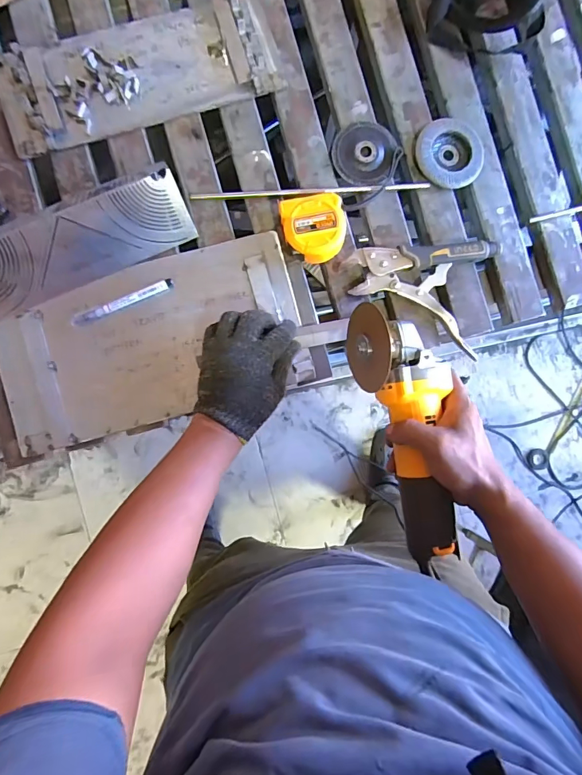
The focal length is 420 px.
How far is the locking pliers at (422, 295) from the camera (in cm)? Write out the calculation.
Edges: (348, 256), (492, 256)
Real size across the line of sight ≈ 19.1 cm
Size in pixels = 492 - 348 = 144 px
Distance = focal length × real size / size in pixels = 420 × 19.1 / 144 = 55.7 cm
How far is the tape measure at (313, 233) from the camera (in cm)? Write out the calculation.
Edges: (313, 194), (313, 265)
Real size across the line of sight ≈ 9.1 cm
Size in pixels = 265 - 194 = 71 px
Distance = focal length × real size / size in pixels = 420 × 9.1 / 71 = 53.8 cm
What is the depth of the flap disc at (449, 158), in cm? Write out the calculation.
Edges: (449, 117), (449, 189)
Real size across the line of sight ≈ 9.8 cm
Size in pixels = 189 - 117 = 72 px
Distance = focal length × real size / size in pixels = 420 × 9.8 / 72 = 57.2 cm
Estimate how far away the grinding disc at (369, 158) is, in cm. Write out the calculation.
Edges: (330, 149), (398, 149)
Real size across the line of sight ≈ 9.1 cm
Size in pixels = 398 - 330 = 68 px
Distance = focal length × real size / size in pixels = 420 × 9.1 / 68 = 56.2 cm
